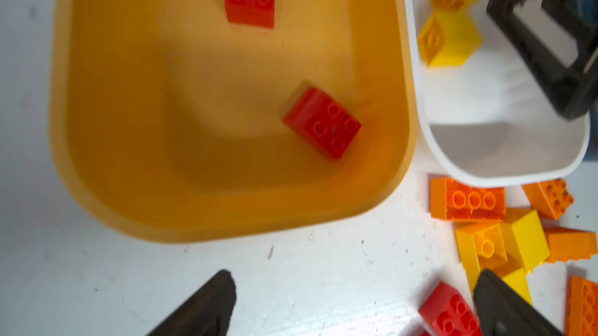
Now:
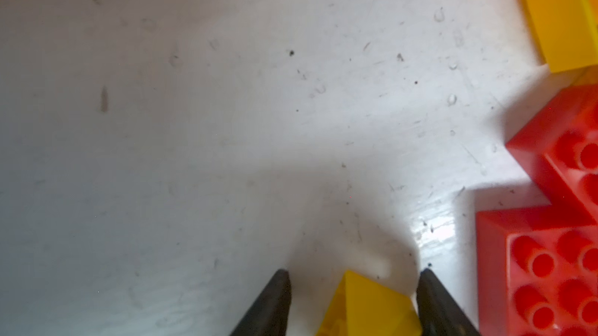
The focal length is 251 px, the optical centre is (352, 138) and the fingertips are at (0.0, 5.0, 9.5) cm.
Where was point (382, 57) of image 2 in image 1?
[399, 249]
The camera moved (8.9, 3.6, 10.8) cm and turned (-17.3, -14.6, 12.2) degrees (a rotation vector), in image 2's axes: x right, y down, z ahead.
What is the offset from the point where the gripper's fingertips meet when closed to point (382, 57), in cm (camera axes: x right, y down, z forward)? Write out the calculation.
Match in image 1: (399, 249)
Lens distortion: small
Without the rotation = (399, 249) rotated by (17.3, 14.6, -12.2) degrees = (479, 154)
Disparity in x = 479 - 382 = 97 px
Pixels from centre = 479 - 352 = 127 px
Depth = (focal length × move right - pixels from centre × move ahead) / disparity = (251 × 8.9 - 127 × 10.8) / 97 = (2233.9 - 1371.6) / 97 = 862.3 / 97 = 8.9 cm
Right of the camera ≈ 1.1 cm
Down from the camera ≈ -2.7 cm
From the fingertips = (right, down, depth) - fingertips = (1.1, -2.7, 8.9) - (0.0, 5.0, 9.5) = (1.1, -7.7, -0.6) cm
Would closing now pinch that exact spot? no
